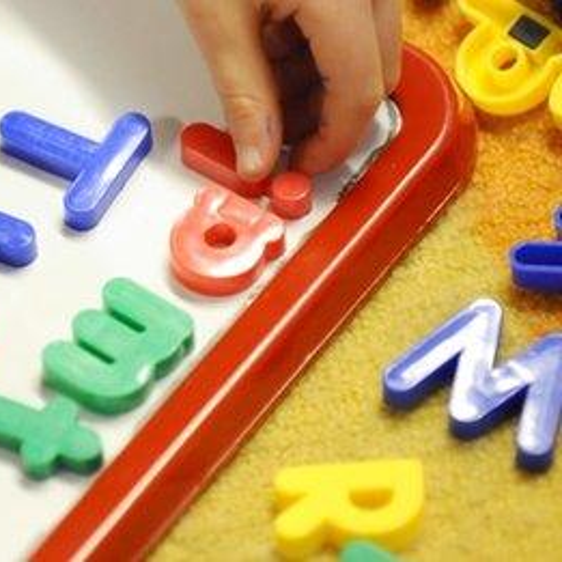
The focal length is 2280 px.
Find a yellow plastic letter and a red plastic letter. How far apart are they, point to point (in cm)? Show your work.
Yellow plastic letter: pixel (347, 504), depth ≈ 53.2 cm
Red plastic letter: pixel (225, 242), depth ≈ 58.5 cm
Difference in the image plane ≈ 6.7 cm
Depth difference = 58.5 - 53.2 = 5.3 cm
Straight-line distance = √(difference in the image plane² + depth difference²) = √(6.7² + 5.3²) = 8.5 cm
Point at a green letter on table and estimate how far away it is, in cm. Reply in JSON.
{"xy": [119, 349], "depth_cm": 56.0}
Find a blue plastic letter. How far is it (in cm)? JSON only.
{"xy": [80, 160], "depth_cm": 60.1}
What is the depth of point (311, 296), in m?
0.568
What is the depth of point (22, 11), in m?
0.646
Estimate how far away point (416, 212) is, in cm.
58.9
